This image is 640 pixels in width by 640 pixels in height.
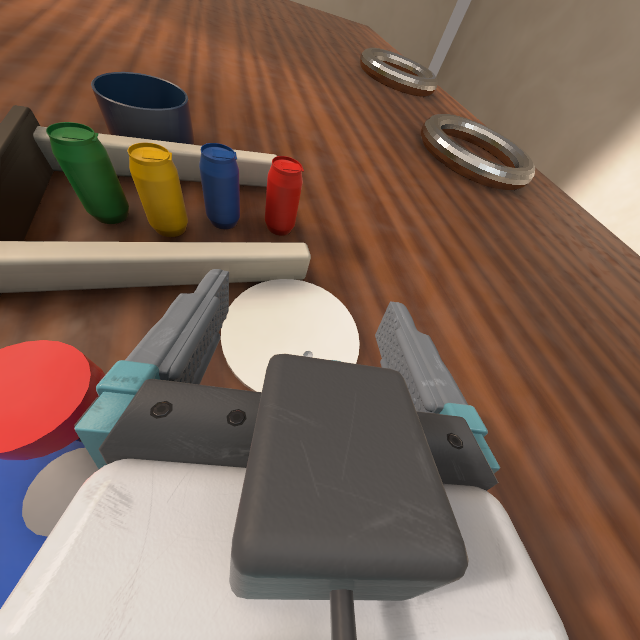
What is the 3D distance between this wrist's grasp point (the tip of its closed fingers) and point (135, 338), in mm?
172

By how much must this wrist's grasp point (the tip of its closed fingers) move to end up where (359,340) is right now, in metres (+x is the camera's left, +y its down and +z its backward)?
(-0.050, 0.031, -0.123)

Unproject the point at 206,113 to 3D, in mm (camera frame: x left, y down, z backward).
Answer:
(209, -381, -474)

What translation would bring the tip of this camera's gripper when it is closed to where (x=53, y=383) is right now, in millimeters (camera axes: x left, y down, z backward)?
(99, 34, 56)

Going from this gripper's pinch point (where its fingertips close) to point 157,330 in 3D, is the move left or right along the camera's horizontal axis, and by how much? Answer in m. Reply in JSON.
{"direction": "left", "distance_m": 0.053}

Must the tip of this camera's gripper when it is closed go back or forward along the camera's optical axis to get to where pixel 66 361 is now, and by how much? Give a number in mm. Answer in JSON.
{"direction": "back", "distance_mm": 51}

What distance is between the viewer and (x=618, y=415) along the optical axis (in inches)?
12.29

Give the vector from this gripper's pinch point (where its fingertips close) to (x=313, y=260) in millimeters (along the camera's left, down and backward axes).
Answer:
(2, -68, -174)

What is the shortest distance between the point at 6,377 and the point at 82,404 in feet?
0.097

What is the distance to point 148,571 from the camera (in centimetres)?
4.0

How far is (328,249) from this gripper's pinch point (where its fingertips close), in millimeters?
212

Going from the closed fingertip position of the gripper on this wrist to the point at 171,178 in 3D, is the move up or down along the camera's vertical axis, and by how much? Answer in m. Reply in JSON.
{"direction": "up", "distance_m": 0.127}

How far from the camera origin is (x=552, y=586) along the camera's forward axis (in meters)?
0.200

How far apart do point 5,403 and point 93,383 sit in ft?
0.083

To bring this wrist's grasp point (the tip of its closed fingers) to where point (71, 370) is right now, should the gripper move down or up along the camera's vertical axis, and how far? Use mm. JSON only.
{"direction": "down", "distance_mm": 29}

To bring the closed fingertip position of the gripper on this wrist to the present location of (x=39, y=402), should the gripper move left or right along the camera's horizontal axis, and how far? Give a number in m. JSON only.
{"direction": "left", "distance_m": 0.100}

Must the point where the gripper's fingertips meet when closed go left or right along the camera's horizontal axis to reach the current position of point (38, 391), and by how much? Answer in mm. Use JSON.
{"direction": "left", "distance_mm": 102}

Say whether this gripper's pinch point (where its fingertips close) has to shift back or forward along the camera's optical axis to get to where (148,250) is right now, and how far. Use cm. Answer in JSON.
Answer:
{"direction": "forward", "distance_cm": 7.3}

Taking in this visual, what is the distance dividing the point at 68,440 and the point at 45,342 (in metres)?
0.042

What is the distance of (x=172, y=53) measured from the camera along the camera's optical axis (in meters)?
0.587
